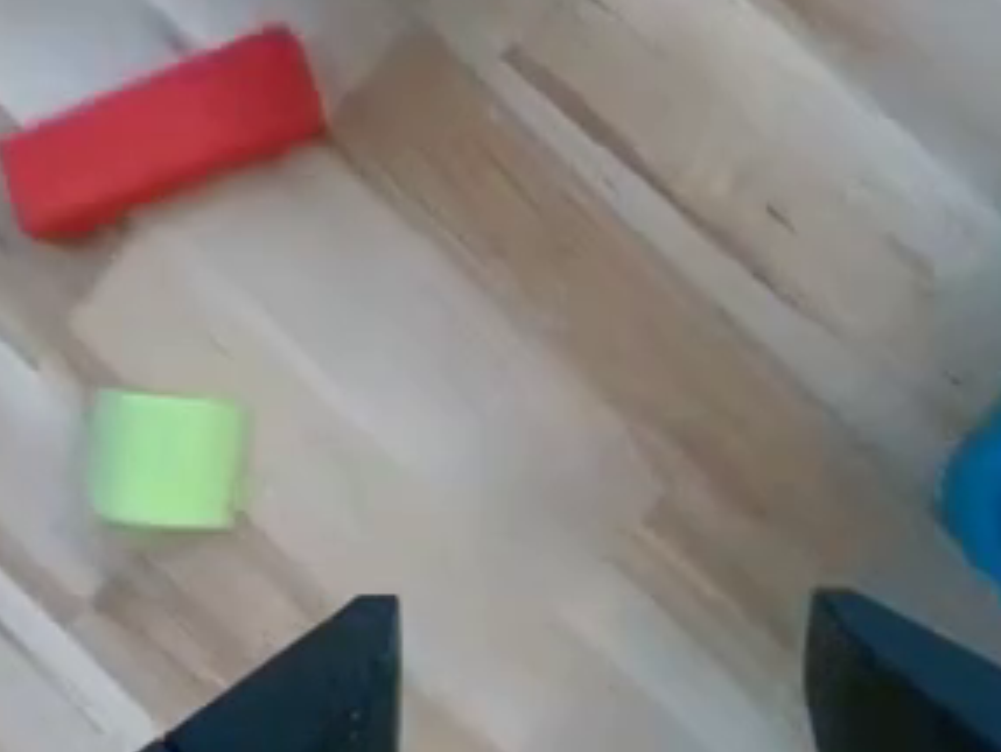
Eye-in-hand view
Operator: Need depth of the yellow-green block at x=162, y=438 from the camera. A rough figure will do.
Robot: Around 10 inches
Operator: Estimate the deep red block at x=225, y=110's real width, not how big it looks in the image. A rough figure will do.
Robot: Around 1 inch
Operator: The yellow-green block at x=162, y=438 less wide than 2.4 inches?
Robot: Yes
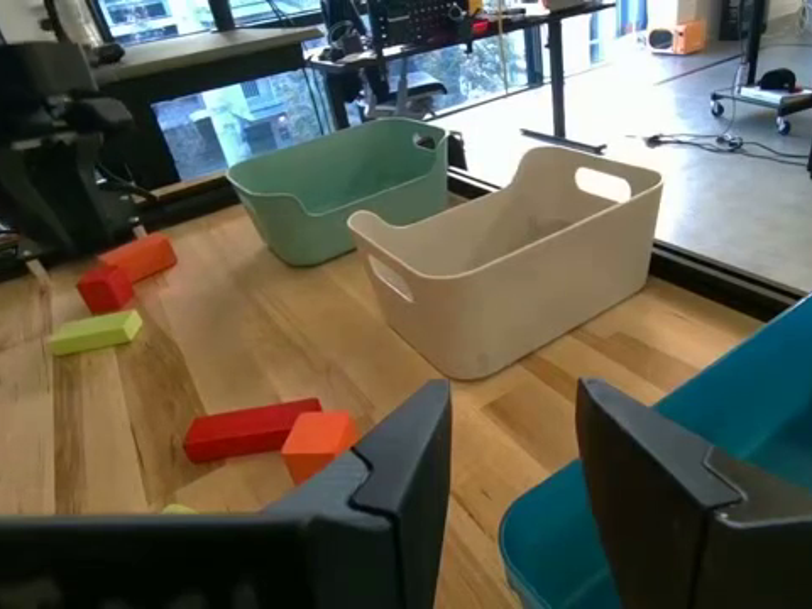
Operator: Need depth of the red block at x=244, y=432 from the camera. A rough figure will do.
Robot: Around 12 inches
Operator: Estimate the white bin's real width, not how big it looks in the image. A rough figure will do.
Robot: Around 8 inches
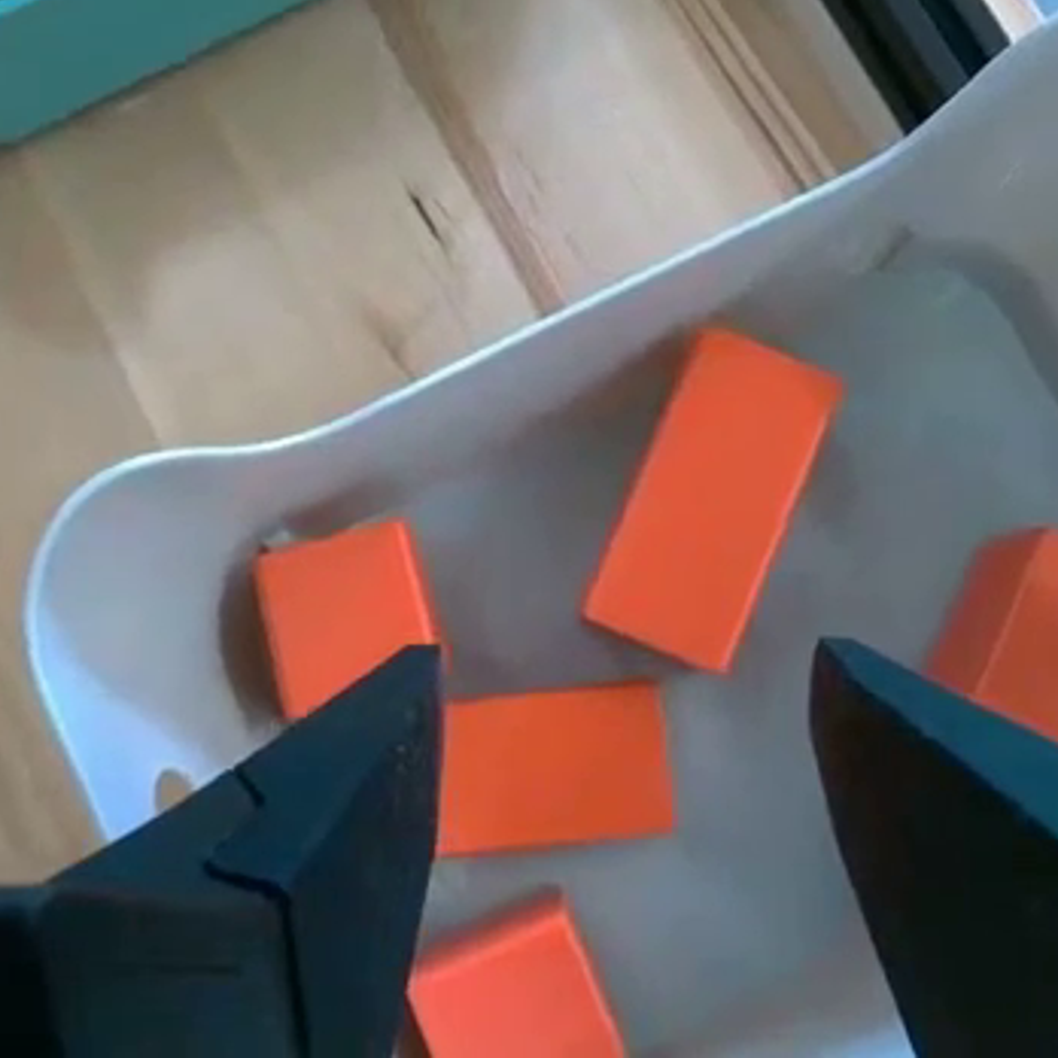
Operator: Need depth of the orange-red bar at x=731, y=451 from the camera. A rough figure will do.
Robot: Around 7 inches
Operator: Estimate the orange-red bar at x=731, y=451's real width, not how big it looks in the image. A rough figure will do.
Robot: Around 1 inch
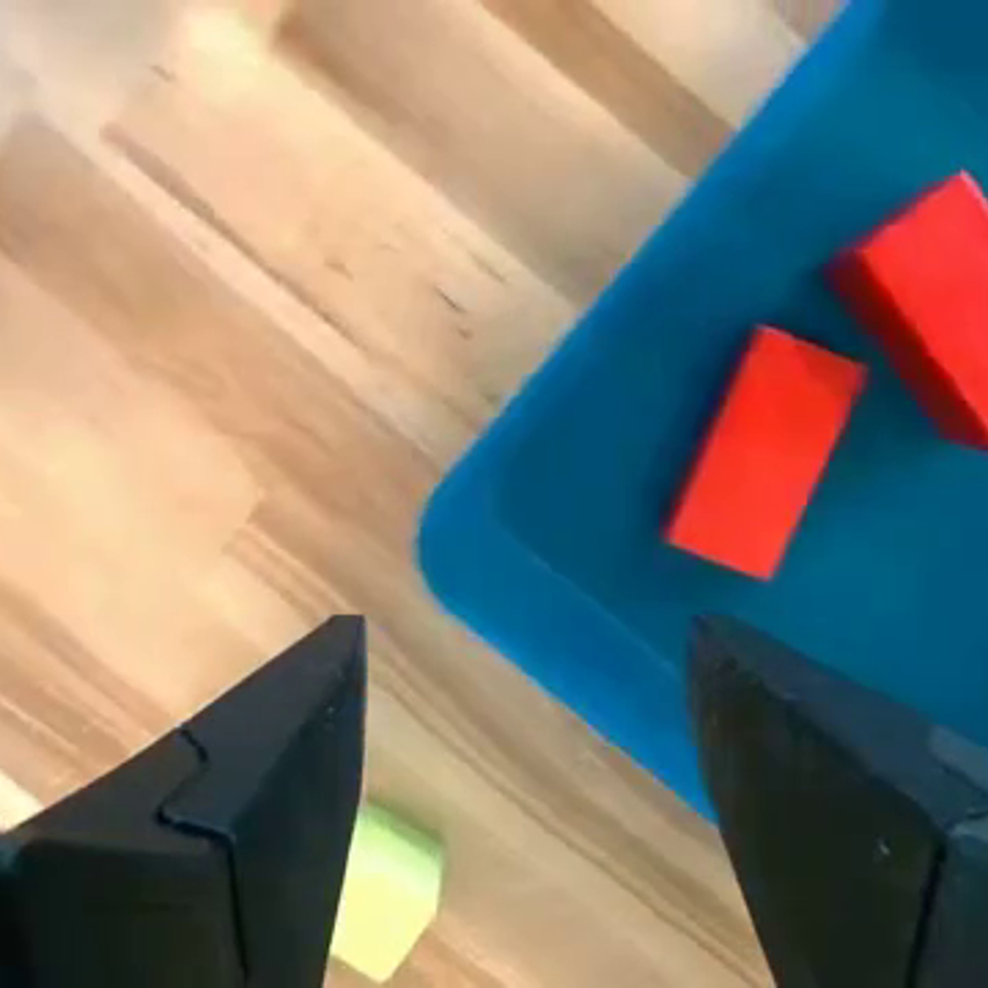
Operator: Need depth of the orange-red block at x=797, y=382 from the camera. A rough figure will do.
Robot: Around 9 inches
